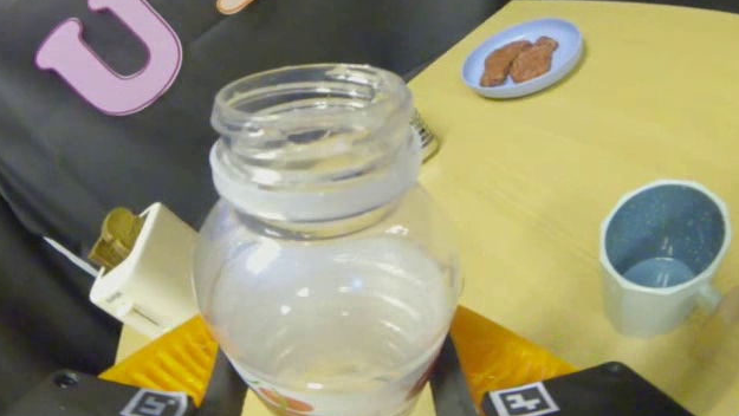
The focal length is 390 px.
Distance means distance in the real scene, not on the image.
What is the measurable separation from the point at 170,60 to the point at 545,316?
0.78 m

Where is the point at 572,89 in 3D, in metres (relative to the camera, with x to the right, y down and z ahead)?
(0.264, -0.163, 0.426)

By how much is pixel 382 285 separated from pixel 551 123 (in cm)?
41.2

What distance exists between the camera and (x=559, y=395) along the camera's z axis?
74mm

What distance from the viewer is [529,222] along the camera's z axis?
0.35 m

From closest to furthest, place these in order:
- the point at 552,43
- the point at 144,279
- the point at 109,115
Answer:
1. the point at 144,279
2. the point at 552,43
3. the point at 109,115

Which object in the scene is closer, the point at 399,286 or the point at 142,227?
the point at 399,286

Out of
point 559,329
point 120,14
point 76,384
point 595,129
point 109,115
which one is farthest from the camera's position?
point 109,115

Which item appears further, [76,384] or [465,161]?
[465,161]

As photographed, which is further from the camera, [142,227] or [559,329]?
[142,227]

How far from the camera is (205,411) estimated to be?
0.08m

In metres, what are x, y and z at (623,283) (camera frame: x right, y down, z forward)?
(0.126, 0.048, 0.161)

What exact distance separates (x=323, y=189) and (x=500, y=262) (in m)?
0.30

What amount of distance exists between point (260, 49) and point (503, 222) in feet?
2.00

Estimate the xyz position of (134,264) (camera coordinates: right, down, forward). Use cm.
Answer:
(-28.6, 9.1, 41.3)

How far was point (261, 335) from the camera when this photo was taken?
3.38 inches

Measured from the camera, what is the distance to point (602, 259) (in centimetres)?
17.3

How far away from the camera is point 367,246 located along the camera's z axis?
8.5 cm

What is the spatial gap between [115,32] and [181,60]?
16.6cm

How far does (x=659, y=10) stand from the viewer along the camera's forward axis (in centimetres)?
39.6

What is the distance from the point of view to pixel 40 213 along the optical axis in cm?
68.2

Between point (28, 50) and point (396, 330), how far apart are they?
37.03 inches

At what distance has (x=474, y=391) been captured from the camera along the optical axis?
0.09m
